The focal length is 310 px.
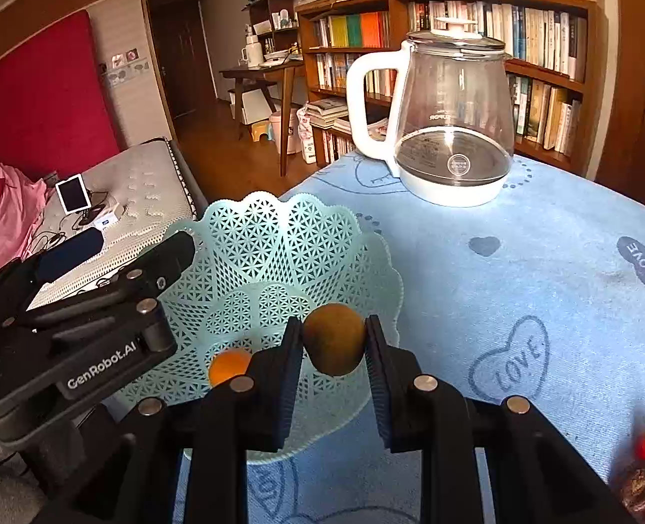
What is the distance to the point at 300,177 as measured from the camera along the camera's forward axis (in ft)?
6.705

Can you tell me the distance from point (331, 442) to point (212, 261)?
0.180 m

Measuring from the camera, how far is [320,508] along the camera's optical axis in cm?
14.0

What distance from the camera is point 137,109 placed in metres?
2.781

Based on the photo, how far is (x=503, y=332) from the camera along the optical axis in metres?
0.203

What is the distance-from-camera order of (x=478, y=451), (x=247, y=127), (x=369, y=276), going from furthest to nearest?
(x=247, y=127) → (x=369, y=276) → (x=478, y=451)

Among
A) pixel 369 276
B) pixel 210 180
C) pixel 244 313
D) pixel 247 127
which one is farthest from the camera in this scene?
pixel 247 127

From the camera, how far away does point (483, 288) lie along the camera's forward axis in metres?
0.234

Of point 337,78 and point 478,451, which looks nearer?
point 478,451

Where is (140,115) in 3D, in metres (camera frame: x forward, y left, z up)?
(2.838, 2.147, 1.672)

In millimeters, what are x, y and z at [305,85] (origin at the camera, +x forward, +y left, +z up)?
(1865, 128, 1208)

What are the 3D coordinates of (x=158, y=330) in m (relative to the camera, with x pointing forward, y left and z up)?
(0.083, 0.050, -0.021)

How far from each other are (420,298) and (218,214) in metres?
0.188

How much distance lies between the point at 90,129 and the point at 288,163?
2.228 metres

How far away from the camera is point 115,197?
1296 millimetres

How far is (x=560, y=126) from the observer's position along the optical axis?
0.680 meters

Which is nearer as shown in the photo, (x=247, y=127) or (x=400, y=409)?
(x=400, y=409)

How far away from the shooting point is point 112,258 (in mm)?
917

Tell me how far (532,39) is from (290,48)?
1.885m

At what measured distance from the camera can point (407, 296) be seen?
24.4cm

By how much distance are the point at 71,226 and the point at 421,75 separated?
5.273 ft

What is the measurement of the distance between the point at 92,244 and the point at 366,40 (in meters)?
1.588

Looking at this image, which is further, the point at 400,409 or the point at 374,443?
the point at 374,443
